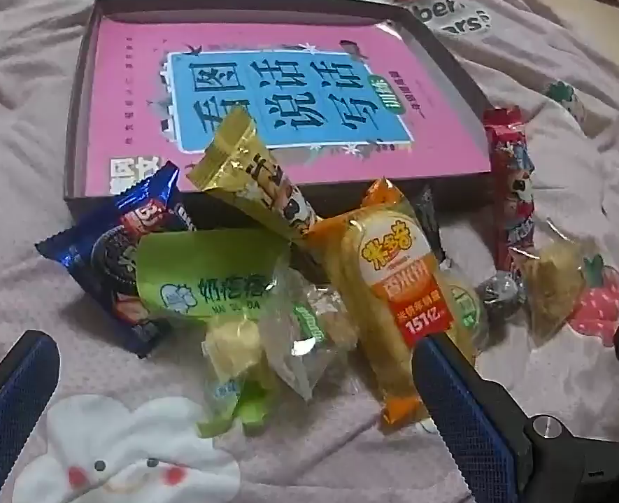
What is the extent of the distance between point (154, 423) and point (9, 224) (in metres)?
0.130

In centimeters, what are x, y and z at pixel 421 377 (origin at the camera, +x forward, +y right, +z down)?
(10.9, 3.0, 3.3)

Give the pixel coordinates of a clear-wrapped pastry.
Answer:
(552, 287)

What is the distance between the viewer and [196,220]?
0.217 metres

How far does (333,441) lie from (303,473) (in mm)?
21

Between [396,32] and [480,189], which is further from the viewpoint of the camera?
[396,32]

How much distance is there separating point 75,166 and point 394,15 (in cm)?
34.4

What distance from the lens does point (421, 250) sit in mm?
191

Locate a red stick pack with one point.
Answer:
(511, 180)

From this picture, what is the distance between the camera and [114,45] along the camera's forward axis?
29.0 cm

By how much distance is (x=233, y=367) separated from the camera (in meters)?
0.174

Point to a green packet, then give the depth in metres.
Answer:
(208, 281), 0.188 metres

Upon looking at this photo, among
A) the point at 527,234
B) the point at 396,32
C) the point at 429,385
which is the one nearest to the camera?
the point at 429,385

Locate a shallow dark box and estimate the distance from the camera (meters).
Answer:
[137,2], 0.302 meters

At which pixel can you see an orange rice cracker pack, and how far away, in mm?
(396, 292), 184 mm

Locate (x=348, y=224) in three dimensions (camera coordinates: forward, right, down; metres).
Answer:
(0.187, 0.017, -0.012)

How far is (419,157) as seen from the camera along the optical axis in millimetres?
300

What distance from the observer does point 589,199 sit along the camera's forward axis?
30.6 cm

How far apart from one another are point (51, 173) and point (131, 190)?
0.279 feet

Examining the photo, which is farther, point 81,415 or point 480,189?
point 480,189

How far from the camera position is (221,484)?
167 millimetres

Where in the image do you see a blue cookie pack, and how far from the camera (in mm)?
[116, 251], 168 mm

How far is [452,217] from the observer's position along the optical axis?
0.915 feet
